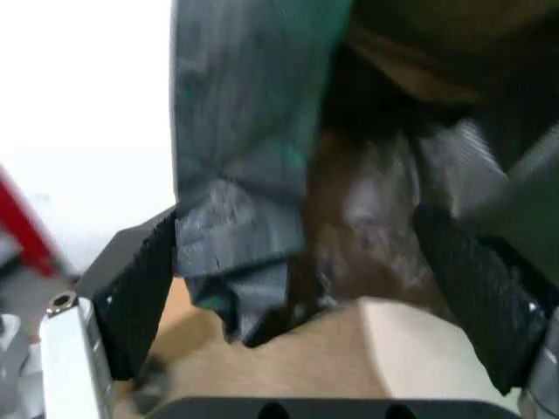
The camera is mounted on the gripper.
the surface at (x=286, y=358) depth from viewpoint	15 inches
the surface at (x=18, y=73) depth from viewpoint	17 inches
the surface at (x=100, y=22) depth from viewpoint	17 inches
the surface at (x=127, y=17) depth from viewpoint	17 inches
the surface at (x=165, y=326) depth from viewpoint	16 inches
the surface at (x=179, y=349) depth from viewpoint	17 inches
